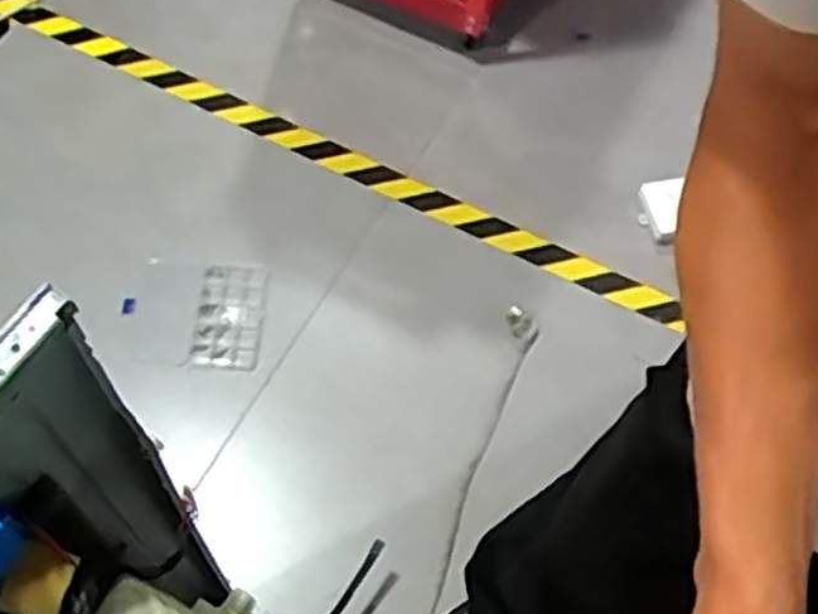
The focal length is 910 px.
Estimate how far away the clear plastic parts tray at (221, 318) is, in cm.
139.4
